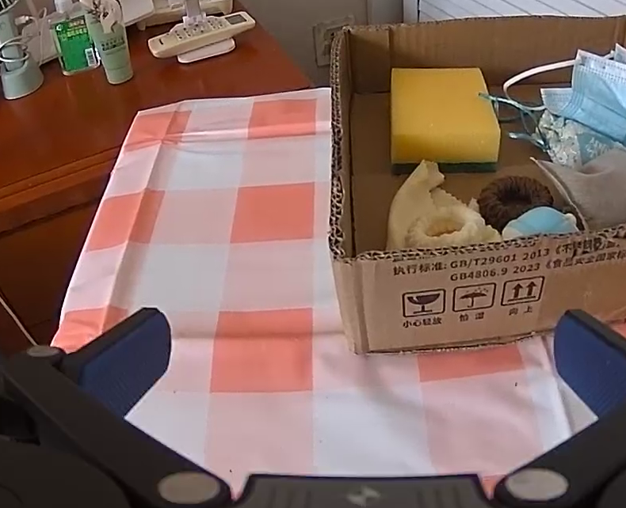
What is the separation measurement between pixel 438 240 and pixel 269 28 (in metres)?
0.804

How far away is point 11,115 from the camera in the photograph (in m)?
0.644

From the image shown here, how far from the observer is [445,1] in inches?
35.27

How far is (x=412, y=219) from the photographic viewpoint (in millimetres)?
337

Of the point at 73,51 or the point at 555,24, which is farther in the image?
the point at 73,51

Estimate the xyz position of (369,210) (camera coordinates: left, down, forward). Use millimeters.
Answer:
(-34, -26, 358)

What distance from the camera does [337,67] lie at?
37.9 centimetres

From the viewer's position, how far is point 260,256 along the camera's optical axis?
0.368m

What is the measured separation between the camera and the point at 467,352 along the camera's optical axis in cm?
30.2

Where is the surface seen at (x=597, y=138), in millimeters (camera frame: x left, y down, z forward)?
(-183, -71, 345)

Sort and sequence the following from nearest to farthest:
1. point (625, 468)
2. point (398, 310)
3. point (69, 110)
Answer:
point (625, 468) < point (398, 310) < point (69, 110)

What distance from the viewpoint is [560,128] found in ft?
1.183

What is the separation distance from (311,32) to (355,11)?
93 millimetres

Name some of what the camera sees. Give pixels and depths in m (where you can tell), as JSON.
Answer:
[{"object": "cream cloth", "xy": [433, 210], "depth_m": 0.324}, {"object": "wooden nightstand", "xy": [53, 134], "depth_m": 0.603}, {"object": "grey sock", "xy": [616, 190], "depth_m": 0.298}, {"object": "cardboard box", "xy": [497, 289], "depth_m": 0.267}, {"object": "yellow sponge", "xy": [443, 116], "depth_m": 0.366}, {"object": "brown hair tie", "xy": [517, 198]}]

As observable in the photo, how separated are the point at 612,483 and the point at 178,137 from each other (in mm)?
451

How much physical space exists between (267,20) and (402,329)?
32.71 inches

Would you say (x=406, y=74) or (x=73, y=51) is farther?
(x=73, y=51)

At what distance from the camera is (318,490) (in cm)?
6.2
